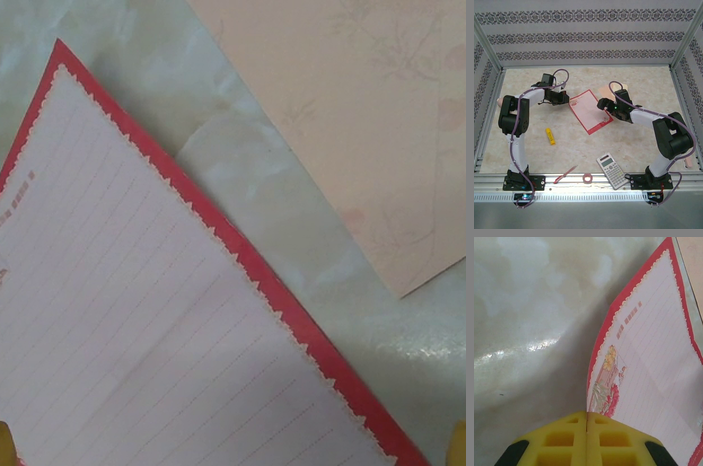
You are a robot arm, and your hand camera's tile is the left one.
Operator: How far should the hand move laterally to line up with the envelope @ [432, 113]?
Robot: The off-center distance of the envelope @ [432, 113] from the gripper centerline is 0.056 m right.
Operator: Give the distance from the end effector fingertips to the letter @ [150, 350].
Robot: The letter @ [150, 350] lies roughly 0.091 m from the fingertips.
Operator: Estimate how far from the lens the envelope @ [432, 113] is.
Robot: The envelope @ [432, 113] is at a depth of 0.122 m.
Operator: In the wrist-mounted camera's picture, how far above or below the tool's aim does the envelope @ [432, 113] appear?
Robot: In tool coordinates, the vertical delta from the gripper's pointing axis to the envelope @ [432, 113] is 0.060 m up.
